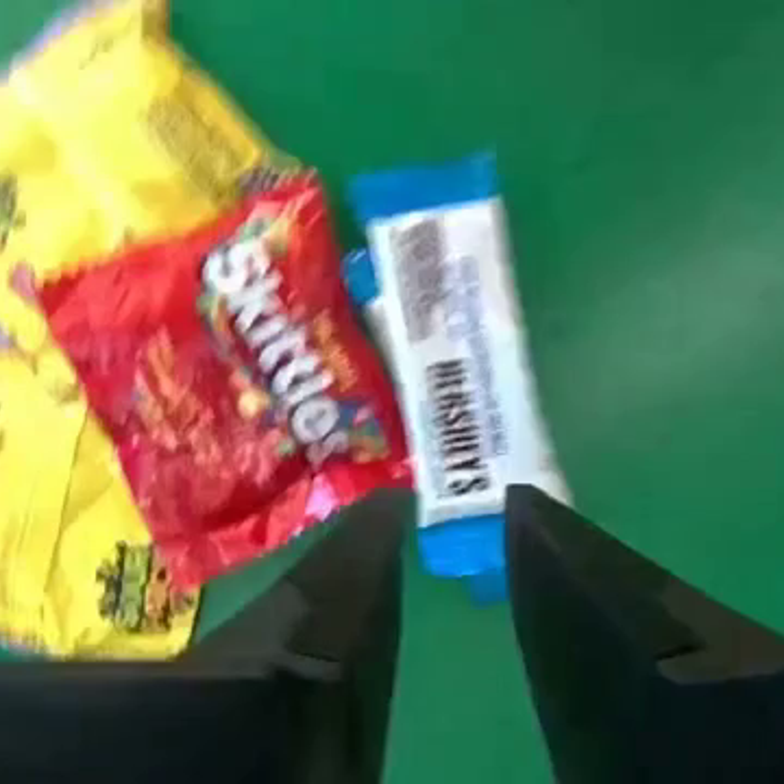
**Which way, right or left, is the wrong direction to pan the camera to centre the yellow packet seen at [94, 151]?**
right

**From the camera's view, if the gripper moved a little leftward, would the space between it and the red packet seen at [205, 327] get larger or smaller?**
smaller

